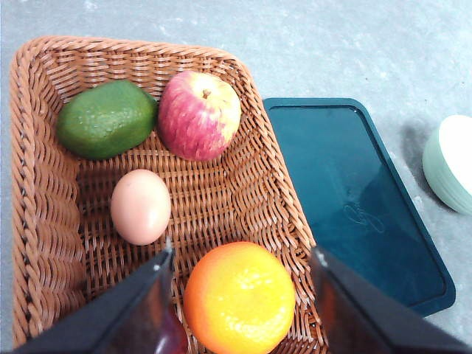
Would moving the gripper rightward in the image take it from the avocado toward the orange @ (240, 290)? Format: JSON
Answer: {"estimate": "yes"}
Suppose the apple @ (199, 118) is centered in the frame; which way should the camera turn to center the avocado instead, left or right? Format: JSON
Answer: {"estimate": "left"}
Does the smooth tan egg @ (140, 198) come after or before the image centre in a right-to-left scan? Format: JSON
Answer: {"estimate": "after"}
Would light from a torch held at the smooth tan egg @ (140, 198) have to travel right or left across the picture to reach the orange @ (240, 290)? Format: JSON
Answer: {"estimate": "right"}
